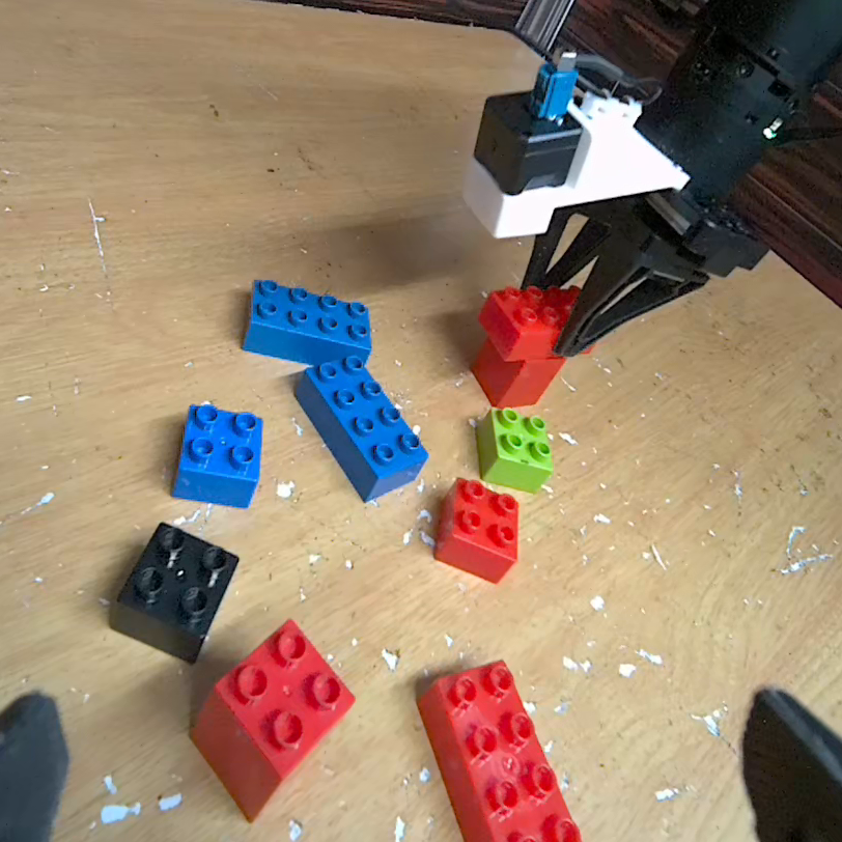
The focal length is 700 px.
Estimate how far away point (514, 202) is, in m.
0.270
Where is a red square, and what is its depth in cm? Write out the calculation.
Location: (483, 513)
Opposite edges: (445, 516), (516, 544)
Size in pixels = sqrt((516 - 445)^2 + (544 - 516)^2) = 76 px
Actual size: about 3.2 cm
Depth = focal length * actual size / size in pixels = 700 * 3.2 / 76 = 29.5 cm
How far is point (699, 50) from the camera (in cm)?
29.5
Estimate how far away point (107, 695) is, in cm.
22.3
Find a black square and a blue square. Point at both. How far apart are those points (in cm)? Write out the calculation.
Black square: pixel (172, 591), depth: about 23.2 cm
Blue square: pixel (221, 436), depth: about 28.1 cm
Gap across the image: about 4.2 cm
Depth gap = 28.1 - 23.2 = 4.9 cm
Distance = sqrt(gap across the image^2 + depth gap^2) = sqrt(4.2^2 + 4.9^2) = 6.5 cm
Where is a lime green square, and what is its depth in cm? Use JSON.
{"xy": [511, 436], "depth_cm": 34.4}
